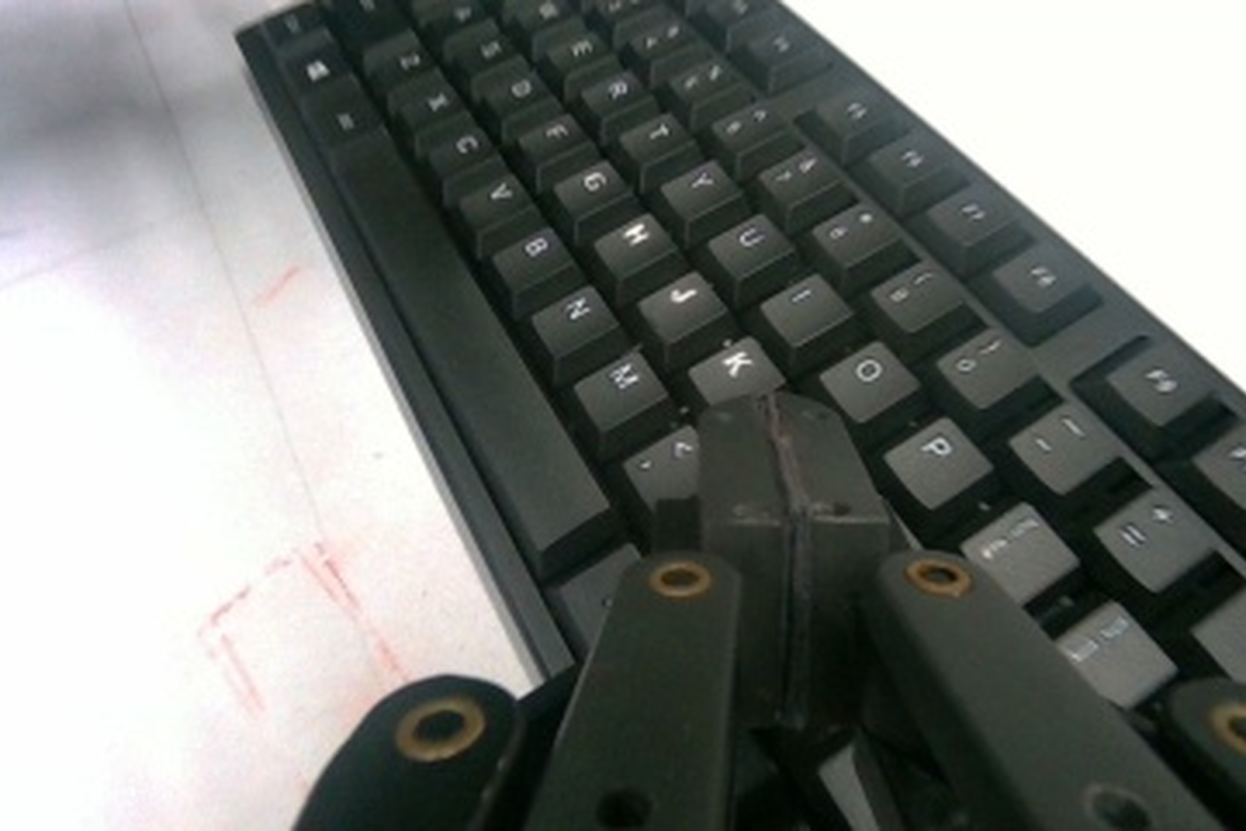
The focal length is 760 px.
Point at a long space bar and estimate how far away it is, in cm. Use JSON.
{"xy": [552, 496], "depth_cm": 13.1}
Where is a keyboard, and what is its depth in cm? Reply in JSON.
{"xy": [655, 226], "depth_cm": 15.7}
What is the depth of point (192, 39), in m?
0.232
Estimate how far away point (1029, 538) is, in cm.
11.9
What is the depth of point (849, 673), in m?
0.078
